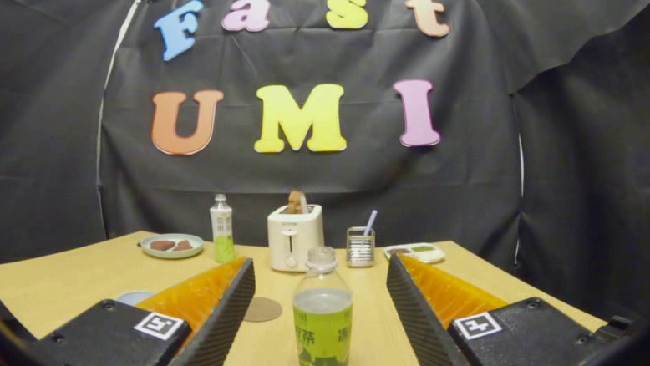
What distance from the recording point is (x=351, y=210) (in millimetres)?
931

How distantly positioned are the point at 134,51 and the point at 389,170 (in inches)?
53.36

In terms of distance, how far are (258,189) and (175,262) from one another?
0.430 meters

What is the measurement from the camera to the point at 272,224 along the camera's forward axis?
62.2 centimetres

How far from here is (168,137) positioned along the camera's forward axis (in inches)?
36.41

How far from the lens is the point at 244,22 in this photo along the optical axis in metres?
0.930

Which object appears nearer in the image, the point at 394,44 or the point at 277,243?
the point at 277,243

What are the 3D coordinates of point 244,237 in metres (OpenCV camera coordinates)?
(-0.286, 0.231, 0.922)

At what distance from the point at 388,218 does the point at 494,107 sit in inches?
25.05

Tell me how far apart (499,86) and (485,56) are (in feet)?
0.535

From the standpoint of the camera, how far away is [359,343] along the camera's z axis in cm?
32.3

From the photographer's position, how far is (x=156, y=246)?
656 mm

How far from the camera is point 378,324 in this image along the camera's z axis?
37.7 cm

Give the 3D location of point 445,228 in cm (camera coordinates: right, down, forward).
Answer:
(43.6, 20.1, 90.2)

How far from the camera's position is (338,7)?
0.926 meters

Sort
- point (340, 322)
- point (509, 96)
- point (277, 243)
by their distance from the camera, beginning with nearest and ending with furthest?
point (340, 322) → point (277, 243) → point (509, 96)

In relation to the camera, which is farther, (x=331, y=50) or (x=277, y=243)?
(x=331, y=50)
